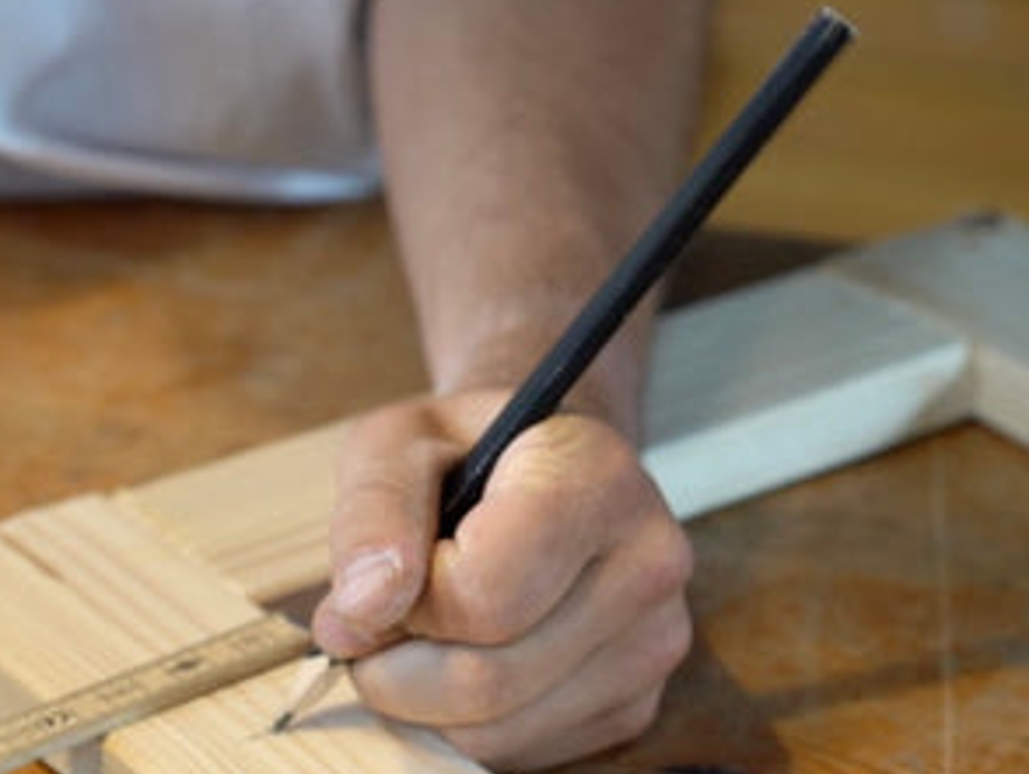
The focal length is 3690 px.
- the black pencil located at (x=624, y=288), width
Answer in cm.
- 0.7 cm
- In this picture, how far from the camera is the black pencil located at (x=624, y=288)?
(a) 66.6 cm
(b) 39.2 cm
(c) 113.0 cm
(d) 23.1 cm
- a
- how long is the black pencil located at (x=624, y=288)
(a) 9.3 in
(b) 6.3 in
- b
